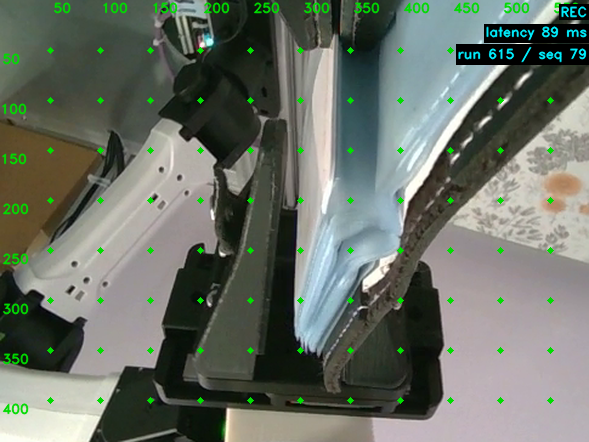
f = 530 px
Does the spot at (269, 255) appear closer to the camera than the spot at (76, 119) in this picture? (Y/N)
Y
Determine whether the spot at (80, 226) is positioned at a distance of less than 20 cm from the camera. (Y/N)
N
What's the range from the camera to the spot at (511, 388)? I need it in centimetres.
Looks like 69.1 cm.
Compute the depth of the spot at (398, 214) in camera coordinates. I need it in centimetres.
Its depth is about 7.2 cm.
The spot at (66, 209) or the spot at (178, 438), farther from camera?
Farther: the spot at (66, 209)
